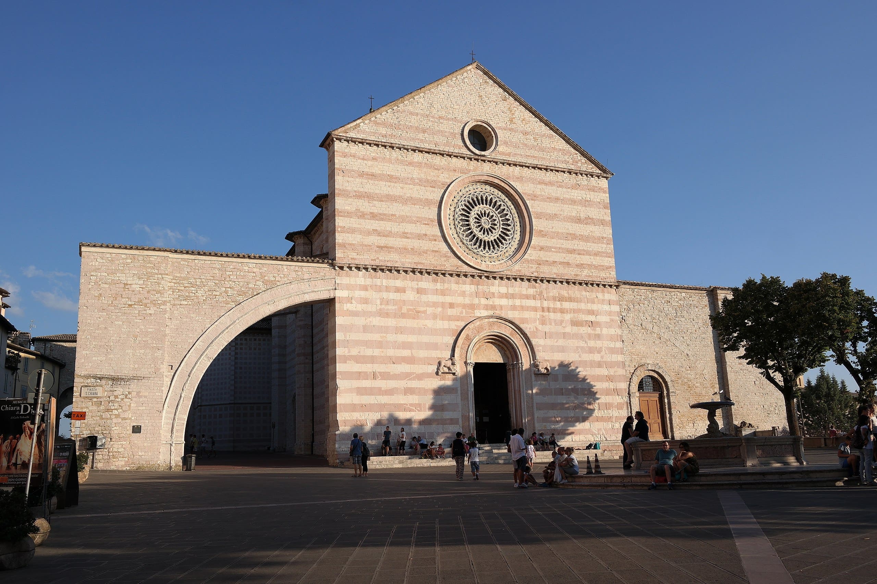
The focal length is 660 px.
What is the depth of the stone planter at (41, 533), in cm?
789.5
